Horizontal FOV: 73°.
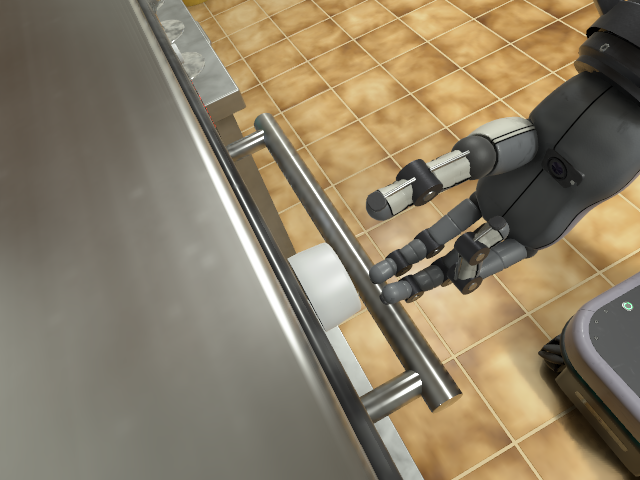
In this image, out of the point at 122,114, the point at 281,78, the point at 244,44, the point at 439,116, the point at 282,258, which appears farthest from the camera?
the point at 244,44

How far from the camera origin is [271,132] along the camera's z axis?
0.400 meters

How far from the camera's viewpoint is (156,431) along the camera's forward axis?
0.116m

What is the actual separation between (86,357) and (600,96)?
0.683ft

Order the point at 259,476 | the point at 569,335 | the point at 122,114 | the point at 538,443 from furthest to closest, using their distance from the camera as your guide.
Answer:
the point at 538,443
the point at 569,335
the point at 122,114
the point at 259,476

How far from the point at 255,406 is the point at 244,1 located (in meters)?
2.736

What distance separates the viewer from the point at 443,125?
1660 millimetres

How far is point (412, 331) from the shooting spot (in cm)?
27.7

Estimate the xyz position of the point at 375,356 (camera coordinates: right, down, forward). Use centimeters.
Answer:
(15.7, 33.0, 123.5)

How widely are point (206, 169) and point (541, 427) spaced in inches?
46.41

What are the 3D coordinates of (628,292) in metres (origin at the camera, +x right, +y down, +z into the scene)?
(0.679, 0.116, 0.959)

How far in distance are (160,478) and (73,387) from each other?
4.1 cm

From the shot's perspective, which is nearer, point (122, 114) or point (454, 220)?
point (122, 114)

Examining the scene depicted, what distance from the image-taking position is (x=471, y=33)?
192.0cm

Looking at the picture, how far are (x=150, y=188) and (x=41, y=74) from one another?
0.122m

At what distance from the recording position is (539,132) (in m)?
0.195

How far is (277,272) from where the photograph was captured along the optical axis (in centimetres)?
16.6

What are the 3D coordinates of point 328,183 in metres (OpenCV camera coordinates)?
(0.031, -0.209, 1.611)

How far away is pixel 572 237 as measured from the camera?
4.320 ft

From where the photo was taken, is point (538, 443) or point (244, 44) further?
point (244, 44)

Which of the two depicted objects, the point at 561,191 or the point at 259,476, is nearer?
the point at 259,476

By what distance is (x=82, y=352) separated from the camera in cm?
13.4

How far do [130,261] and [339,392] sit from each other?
83 mm
